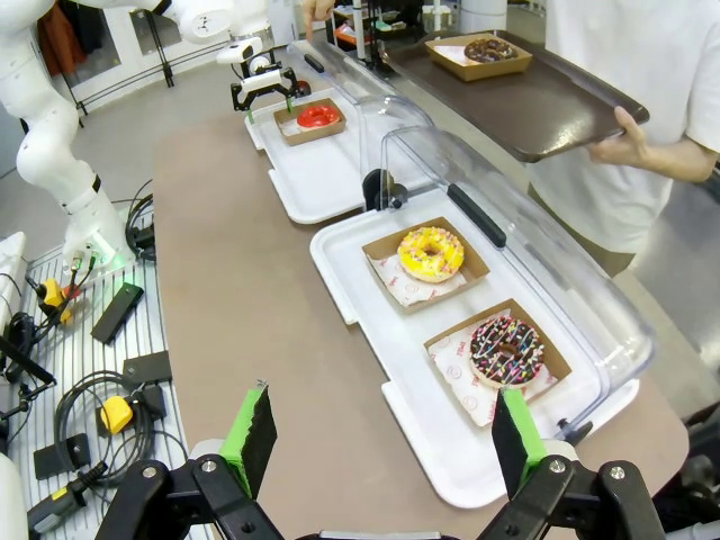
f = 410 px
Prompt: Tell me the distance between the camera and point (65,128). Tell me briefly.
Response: 60.6 cm from the camera.

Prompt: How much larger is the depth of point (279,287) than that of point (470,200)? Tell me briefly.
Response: 20.4 cm more distance.

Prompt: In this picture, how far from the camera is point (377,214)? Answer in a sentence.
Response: That's 65.0 cm.

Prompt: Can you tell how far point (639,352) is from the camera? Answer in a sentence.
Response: I'd say 30.9 cm.

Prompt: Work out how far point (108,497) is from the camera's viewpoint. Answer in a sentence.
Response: Its depth is about 53.7 cm.

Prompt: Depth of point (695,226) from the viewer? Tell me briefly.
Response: 176.2 cm.

